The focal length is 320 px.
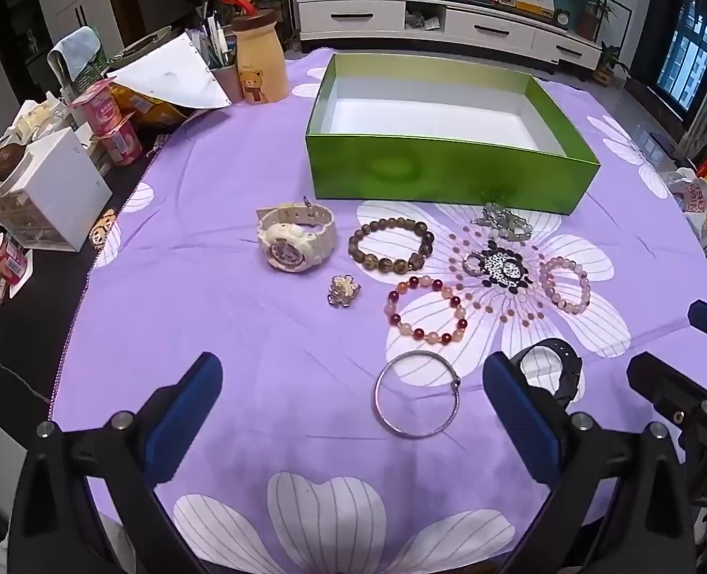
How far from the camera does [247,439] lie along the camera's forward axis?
0.188 meters

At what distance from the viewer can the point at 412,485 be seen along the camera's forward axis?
0.567 feet

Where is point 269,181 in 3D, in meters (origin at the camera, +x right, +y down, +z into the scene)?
(-0.087, -0.108, 0.305)

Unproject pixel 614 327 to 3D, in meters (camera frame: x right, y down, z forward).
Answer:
(0.238, 0.043, 0.215)

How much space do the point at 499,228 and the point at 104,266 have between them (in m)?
0.397

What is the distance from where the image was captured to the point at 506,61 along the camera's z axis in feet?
4.781

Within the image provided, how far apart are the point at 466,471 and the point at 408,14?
79.96 inches

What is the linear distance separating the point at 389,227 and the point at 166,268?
0.677 ft

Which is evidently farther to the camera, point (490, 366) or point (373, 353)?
point (373, 353)

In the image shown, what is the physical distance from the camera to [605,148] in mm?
350

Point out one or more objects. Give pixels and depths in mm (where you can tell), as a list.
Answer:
- brown bead bracelet (390, 243)
- empty green box (434, 176): 256 mm
- bear bottle (258, 60): 332 mm
- black watch (555, 370): 204 mm
- purple cloth (228, 329): 227 mm
- white box (60, 194)

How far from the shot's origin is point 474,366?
0.210 metres

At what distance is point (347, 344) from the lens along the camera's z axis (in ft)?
0.730

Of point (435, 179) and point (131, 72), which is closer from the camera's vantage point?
point (435, 179)

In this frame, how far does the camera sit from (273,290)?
24.3 cm

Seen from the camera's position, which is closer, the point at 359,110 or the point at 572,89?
the point at 359,110

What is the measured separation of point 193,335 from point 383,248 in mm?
170

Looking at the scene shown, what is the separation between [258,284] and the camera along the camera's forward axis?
0.809 feet
